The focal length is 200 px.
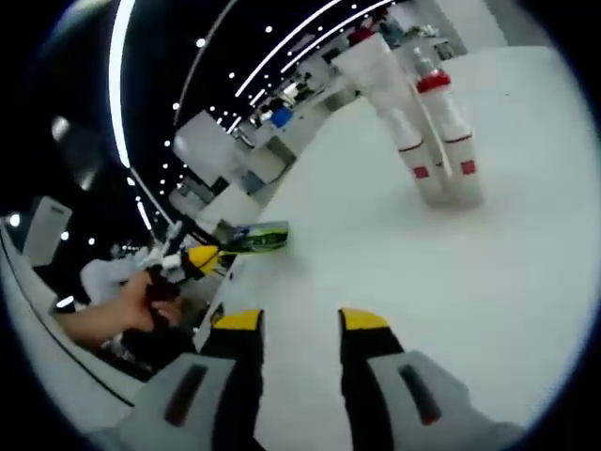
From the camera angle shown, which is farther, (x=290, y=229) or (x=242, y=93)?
(x=242, y=93)

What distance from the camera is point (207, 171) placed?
4203 millimetres

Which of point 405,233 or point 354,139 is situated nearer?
point 405,233

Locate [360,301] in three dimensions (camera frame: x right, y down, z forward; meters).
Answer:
(0.060, 0.080, 0.185)

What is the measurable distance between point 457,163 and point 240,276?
0.44m

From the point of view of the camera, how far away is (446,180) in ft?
0.54

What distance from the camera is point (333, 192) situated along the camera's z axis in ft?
1.22

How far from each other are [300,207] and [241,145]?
3.85 meters

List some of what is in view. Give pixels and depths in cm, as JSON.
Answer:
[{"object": "upright bottles", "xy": [456, 150], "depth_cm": 11.8}]

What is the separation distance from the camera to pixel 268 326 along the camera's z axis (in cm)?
25.3

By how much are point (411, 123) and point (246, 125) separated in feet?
18.21

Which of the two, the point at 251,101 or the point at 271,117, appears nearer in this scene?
the point at 271,117

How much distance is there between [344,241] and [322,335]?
0.13 meters

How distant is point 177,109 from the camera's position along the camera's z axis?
2.95 m

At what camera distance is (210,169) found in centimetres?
412.1

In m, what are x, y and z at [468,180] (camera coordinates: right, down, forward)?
(0.154, -0.039, 0.130)

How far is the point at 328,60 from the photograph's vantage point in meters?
3.95

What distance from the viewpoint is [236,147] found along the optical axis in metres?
3.68
